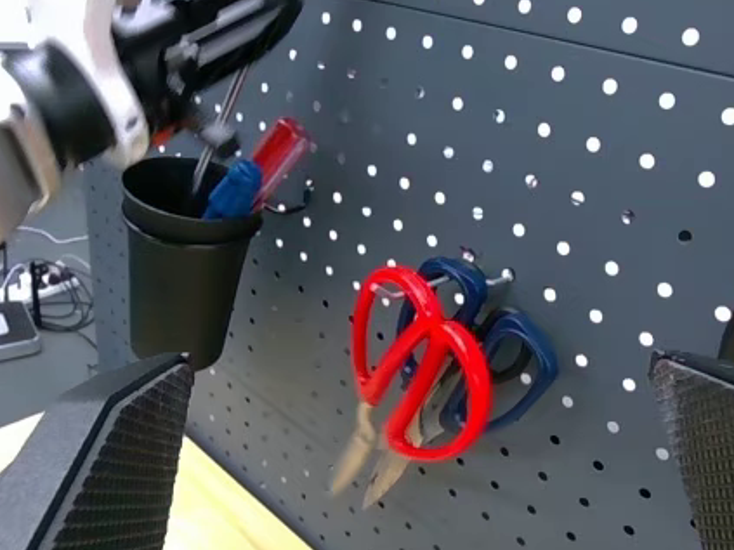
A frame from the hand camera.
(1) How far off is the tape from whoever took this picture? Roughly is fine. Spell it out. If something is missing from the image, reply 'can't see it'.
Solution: can't see it
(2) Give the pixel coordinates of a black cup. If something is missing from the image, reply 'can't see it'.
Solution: (183, 268)
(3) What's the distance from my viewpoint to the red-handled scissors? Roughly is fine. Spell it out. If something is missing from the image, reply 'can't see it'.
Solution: Thirty centimetres
